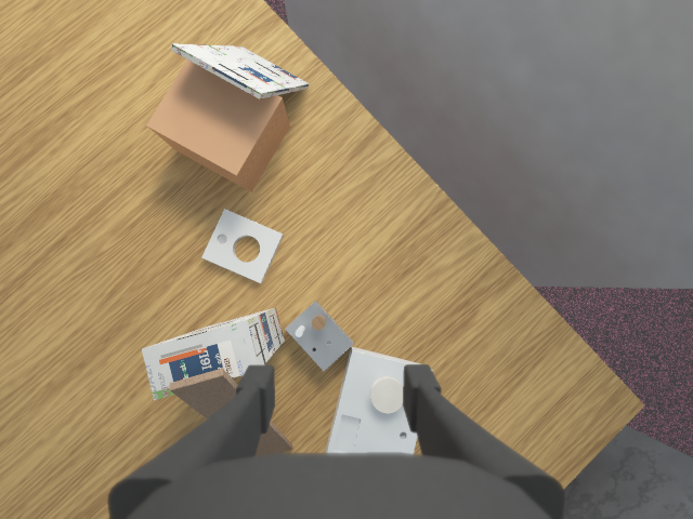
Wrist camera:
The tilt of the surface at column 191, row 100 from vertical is 90°.
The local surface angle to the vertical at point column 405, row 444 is 89°.
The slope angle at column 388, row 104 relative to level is 90°.
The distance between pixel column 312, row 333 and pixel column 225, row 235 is 18 cm.
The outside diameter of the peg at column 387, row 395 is 4 cm.
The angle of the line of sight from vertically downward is 4°.
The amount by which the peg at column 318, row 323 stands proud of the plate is 2 cm.
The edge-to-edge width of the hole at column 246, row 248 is 4 cm.
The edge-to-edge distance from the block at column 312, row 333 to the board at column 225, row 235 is 7 cm.
